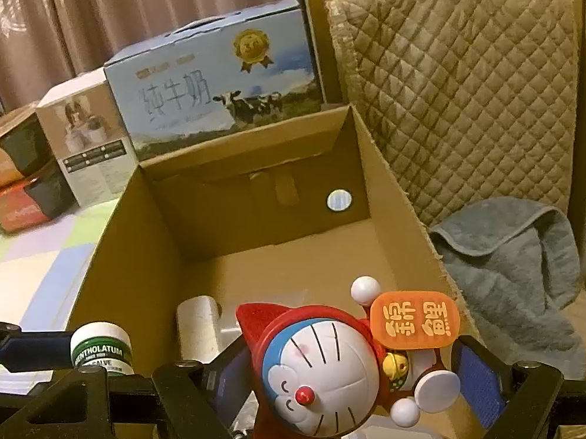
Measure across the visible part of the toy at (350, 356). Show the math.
Real size: about 5.7 cm
Edges: (253, 372), (452, 341)
Apparent size = sqrt((452 - 253)^2 + (372 - 341)^2) = 201 px
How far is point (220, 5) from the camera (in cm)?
123.6
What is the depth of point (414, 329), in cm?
12.4
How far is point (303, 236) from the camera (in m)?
0.448
